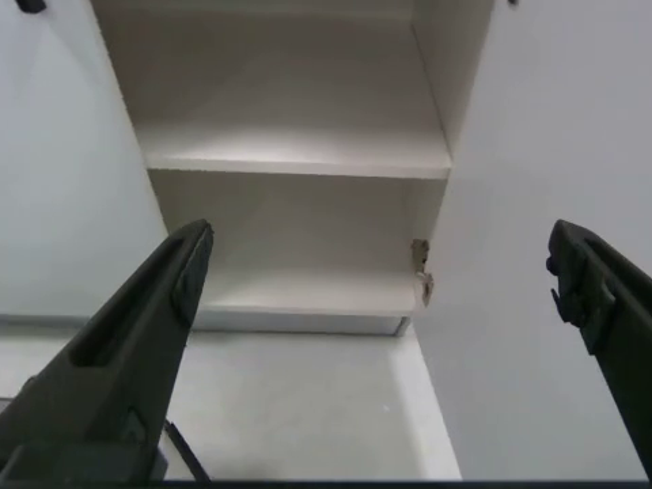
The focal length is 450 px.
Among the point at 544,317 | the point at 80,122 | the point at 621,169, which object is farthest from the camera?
the point at 80,122

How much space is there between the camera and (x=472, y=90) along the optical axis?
440 mm

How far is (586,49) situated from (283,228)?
21.60 inches

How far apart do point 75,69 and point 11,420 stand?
47.3 centimetres

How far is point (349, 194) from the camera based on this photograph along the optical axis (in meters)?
0.801

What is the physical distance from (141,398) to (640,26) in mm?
293

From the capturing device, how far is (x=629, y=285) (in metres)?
0.091

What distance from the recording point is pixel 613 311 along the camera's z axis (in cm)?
9.0

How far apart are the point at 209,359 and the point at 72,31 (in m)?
0.512

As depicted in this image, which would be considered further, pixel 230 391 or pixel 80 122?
pixel 230 391

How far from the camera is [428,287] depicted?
1.963 feet

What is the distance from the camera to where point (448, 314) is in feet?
1.740

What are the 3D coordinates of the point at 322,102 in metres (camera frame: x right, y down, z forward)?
(-0.004, -0.182, 0.563)

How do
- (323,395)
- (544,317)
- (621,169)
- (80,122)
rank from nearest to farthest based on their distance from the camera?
1. (621,169)
2. (544,317)
3. (80,122)
4. (323,395)

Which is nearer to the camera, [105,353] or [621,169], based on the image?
[105,353]

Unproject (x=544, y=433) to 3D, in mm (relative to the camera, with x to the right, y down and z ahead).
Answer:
(179, 156, 349)

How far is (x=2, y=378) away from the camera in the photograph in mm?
744

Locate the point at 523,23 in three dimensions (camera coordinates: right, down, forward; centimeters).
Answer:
(15.8, -17.7, 33.9)

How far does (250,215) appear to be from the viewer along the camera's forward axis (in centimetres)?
77.4

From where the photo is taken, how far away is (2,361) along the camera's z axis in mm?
760

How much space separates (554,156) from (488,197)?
0.359 feet

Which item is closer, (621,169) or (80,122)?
(621,169)

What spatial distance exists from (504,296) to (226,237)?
0.483m
